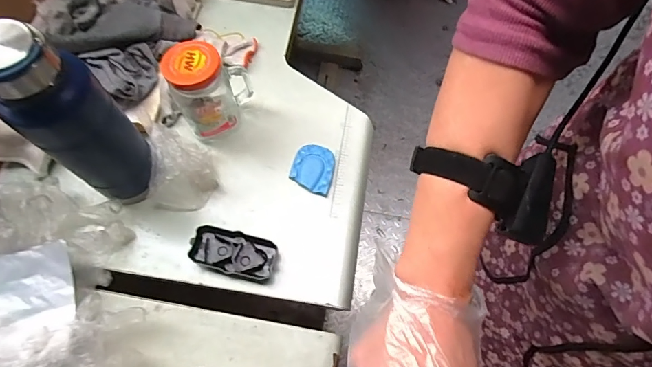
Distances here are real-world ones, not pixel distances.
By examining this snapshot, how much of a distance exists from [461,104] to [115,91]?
512 millimetres

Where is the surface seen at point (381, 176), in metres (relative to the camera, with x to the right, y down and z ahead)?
(0.201, -0.026, 1.461)

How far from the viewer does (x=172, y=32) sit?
661 millimetres

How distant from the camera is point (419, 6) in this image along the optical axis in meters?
1.86

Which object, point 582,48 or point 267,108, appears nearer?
point 582,48

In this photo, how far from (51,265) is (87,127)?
18.9 centimetres

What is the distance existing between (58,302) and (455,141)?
49.1cm

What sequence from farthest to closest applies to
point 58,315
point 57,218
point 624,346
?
1. point 57,218
2. point 58,315
3. point 624,346

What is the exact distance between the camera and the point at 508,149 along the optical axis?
0.930 feet

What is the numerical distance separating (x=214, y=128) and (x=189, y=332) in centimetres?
28.0

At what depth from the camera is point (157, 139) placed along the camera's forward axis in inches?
21.83

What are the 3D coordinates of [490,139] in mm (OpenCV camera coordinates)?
(115, -31, 282)

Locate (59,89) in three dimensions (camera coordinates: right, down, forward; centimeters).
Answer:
(-25.5, -9.1, 38.6)

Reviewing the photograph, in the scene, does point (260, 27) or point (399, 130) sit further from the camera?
point (399, 130)

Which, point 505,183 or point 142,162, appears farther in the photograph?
point 142,162

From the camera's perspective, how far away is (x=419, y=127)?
158.0cm

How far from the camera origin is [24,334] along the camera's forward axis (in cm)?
46.8

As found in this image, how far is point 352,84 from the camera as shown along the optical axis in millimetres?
1666

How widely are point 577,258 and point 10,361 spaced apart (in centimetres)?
54.8

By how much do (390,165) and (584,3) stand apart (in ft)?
4.08

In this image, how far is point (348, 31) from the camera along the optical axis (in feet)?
5.86

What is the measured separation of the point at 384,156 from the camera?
4.944 ft

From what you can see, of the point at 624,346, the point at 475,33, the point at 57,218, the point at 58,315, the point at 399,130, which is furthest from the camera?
the point at 399,130
